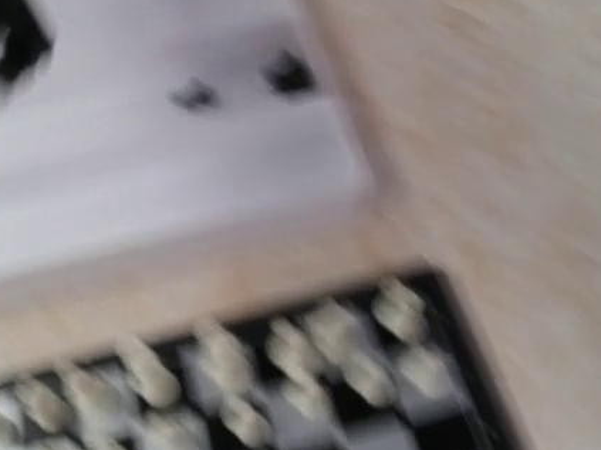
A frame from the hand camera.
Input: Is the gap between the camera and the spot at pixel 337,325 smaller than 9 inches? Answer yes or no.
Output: No.
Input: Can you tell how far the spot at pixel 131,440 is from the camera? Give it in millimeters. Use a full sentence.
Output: Looking through the camera, the spot at pixel 131,440 is about 342 millimeters away.
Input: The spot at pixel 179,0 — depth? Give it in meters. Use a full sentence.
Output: From where the picture was taken, the spot at pixel 179,0 is about 0.559 meters away.
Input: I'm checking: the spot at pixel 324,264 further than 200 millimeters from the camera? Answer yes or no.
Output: Yes.
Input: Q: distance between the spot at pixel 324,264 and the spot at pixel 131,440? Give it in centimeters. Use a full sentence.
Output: Going straight from the spot at pixel 324,264 to the spot at pixel 131,440 covers 14.5 centimeters.
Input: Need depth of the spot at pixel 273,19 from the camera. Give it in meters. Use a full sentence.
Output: The spot at pixel 273,19 has a depth from the camera of 0.538 meters.
